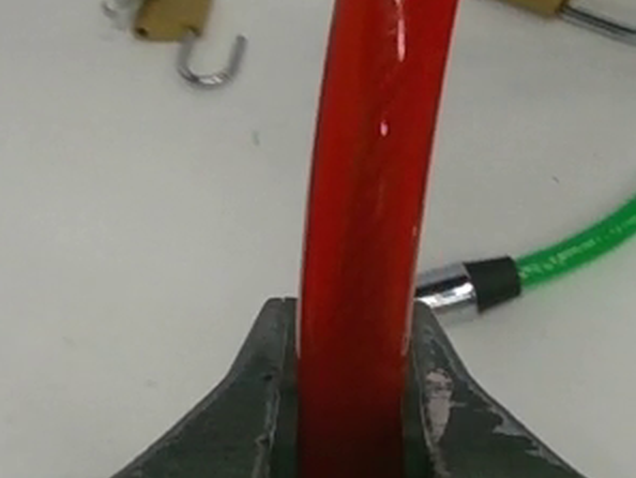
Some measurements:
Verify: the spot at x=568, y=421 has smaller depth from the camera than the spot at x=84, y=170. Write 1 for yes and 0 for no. 1
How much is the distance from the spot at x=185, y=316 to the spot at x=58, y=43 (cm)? 18.5
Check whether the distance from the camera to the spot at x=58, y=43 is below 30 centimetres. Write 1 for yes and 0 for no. 0
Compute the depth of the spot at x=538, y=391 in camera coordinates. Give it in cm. 34.0
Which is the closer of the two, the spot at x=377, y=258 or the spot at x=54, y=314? spot at x=377, y=258
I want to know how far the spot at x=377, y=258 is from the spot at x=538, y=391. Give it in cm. 25.9
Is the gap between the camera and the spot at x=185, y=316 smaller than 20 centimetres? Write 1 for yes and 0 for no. 0
